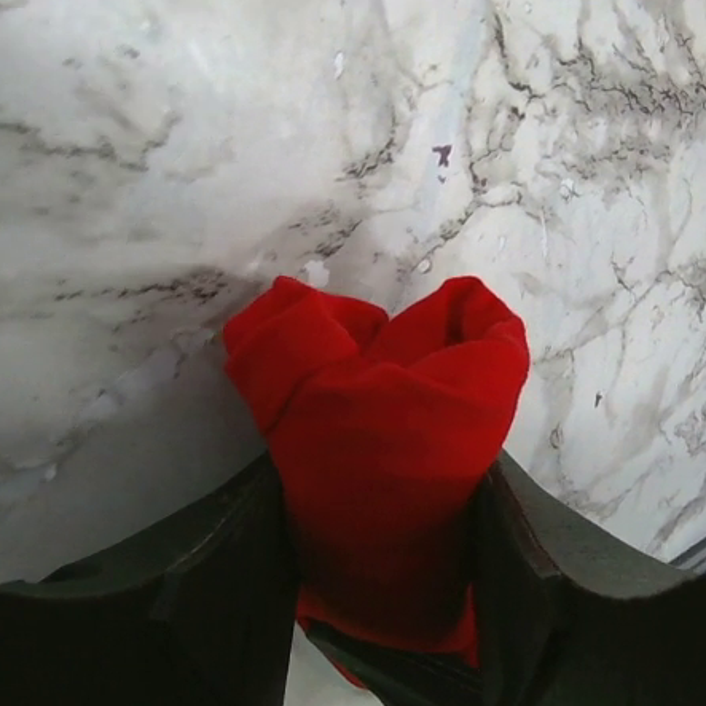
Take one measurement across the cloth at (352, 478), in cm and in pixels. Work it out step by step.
True span ~ 6.6 cm
Edge pixels: (328, 622), (382, 311)
Apparent span = sqrt((382 - 328)**2 + (622 - 311)**2) = 316 px
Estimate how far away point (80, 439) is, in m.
0.114
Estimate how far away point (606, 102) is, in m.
0.203
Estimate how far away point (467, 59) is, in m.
0.152
